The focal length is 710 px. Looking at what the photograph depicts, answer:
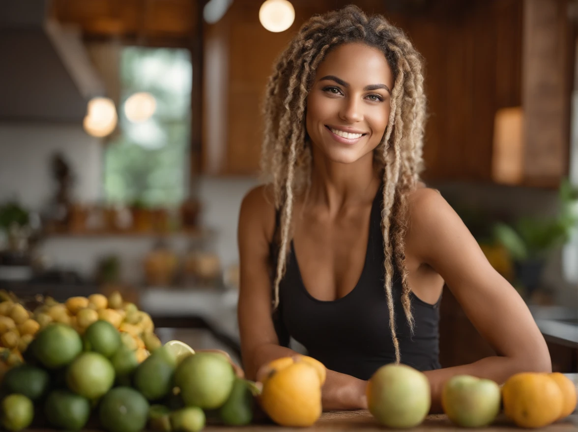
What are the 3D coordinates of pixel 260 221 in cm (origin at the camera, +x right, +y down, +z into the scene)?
(-7, 1, 167)

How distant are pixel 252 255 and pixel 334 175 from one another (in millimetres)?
267

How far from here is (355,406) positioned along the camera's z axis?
3.84ft

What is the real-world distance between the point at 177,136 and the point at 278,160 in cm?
440

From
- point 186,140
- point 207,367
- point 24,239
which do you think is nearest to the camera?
point 207,367

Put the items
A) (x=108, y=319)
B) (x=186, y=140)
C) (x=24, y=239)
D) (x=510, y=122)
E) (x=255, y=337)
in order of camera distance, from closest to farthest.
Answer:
(x=108, y=319)
(x=255, y=337)
(x=510, y=122)
(x=24, y=239)
(x=186, y=140)

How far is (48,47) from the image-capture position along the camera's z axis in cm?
429

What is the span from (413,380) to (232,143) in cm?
392

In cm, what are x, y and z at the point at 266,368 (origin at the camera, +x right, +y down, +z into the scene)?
(-3, 22, 100)

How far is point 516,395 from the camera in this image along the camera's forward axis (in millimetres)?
1009

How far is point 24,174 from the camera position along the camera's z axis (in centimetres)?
524

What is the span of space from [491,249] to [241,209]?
263cm

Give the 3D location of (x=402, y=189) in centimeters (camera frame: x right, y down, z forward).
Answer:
(24, -6, 151)

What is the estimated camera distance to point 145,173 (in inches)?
246

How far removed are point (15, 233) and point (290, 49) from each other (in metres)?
3.40

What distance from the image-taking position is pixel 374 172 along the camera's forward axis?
5.24 feet

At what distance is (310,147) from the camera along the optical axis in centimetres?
167

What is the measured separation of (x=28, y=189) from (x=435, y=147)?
2981mm

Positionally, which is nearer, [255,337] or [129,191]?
[255,337]

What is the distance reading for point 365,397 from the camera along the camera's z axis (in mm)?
1170

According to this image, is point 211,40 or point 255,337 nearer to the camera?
point 255,337

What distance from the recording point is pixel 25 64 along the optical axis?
4.36 meters

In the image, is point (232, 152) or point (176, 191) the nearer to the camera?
point (232, 152)
